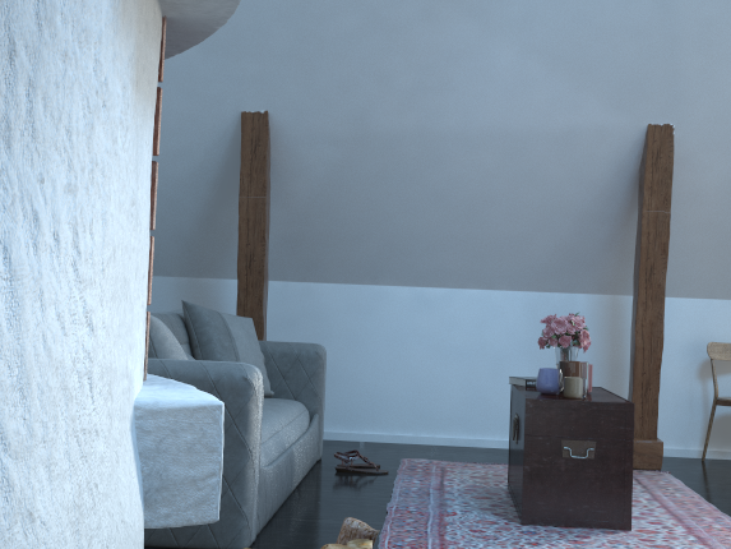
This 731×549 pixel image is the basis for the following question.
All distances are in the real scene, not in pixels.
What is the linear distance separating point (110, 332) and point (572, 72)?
4.69 metres

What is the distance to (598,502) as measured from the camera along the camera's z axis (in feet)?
14.5

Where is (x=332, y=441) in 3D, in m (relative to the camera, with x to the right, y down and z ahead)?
(-0.20, 1.00, 6.88)

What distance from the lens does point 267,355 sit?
594 centimetres

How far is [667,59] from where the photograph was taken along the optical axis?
19.1 feet

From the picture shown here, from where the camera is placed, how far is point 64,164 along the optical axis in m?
1.46

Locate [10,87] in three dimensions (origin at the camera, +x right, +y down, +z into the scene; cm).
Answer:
(-42, -22, 134)

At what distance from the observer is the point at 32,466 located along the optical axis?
49.0 inches

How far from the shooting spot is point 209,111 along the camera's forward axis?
625 centimetres

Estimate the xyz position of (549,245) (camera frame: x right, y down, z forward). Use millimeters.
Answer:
(1082, -170, 6652)

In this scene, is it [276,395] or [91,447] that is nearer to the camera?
[91,447]

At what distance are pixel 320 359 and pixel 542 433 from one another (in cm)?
178

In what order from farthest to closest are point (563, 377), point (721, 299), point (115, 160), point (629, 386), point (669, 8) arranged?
point (721, 299) → point (629, 386) → point (669, 8) → point (563, 377) → point (115, 160)

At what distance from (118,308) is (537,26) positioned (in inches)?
176

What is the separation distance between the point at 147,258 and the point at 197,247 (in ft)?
15.9

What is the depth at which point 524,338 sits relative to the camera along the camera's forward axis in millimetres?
6874

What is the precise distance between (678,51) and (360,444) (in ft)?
9.44

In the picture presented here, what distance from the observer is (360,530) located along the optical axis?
2.17 metres

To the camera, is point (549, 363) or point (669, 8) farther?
point (549, 363)

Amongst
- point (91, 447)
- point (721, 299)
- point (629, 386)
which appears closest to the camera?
point (91, 447)

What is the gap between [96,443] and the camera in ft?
4.88

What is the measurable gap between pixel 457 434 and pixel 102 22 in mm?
5538
